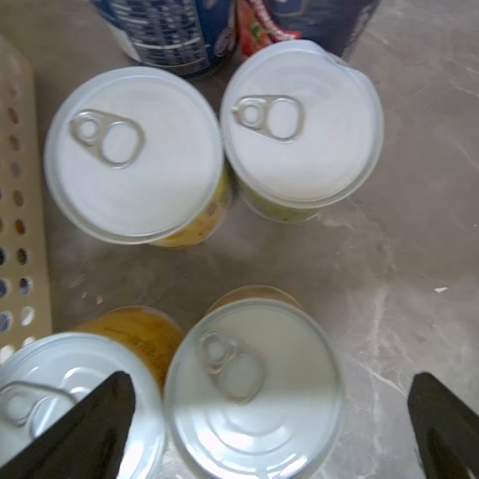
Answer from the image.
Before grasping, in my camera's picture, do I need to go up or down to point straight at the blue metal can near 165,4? Go up.
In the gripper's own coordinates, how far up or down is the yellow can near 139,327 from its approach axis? In the end effector's frame, the vertical correction needed to align with the yellow can near 139,327 is 2.1 cm down.
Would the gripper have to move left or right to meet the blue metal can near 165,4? Left, I think.
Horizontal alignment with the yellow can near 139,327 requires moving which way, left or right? Pretty sure it's left.
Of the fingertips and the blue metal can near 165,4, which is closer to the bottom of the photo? The fingertips are nearer the bottom of the photo than the blue metal can near 165,4.
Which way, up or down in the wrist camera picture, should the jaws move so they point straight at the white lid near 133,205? It has to go up to point at the white lid near 133,205.
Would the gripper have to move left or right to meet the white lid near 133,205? For the white lid near 133,205, it's left.
